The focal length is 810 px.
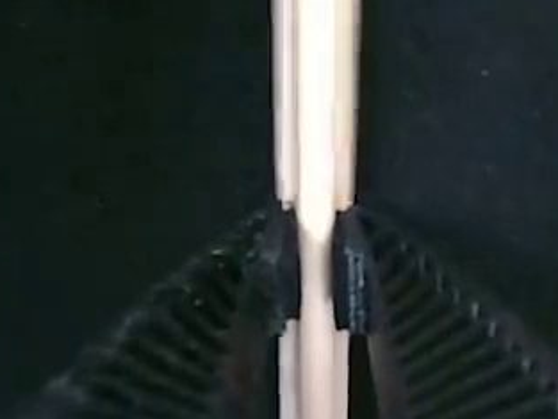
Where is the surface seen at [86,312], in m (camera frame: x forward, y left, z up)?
(0.136, 0.030, -0.016)

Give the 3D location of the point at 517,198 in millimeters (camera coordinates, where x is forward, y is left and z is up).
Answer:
(122, -37, 1)

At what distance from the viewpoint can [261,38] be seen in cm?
11.7

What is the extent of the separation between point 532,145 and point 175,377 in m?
0.061

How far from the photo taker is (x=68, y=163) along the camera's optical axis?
0.417 feet

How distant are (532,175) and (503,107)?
12 millimetres

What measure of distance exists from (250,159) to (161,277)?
24mm

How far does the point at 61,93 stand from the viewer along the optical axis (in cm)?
12.3

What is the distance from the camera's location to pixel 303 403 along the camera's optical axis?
0.134m

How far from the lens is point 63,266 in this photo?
13.3cm

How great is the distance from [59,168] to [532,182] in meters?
0.072

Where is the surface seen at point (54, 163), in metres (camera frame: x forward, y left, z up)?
(0.127, 0.034, 0.007)

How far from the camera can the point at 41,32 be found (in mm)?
120

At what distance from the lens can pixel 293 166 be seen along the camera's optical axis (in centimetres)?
12.4

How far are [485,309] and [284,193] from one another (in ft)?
0.121

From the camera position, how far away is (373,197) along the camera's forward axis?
0.406 ft

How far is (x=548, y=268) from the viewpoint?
126 millimetres

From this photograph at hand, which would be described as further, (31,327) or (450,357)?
(31,327)
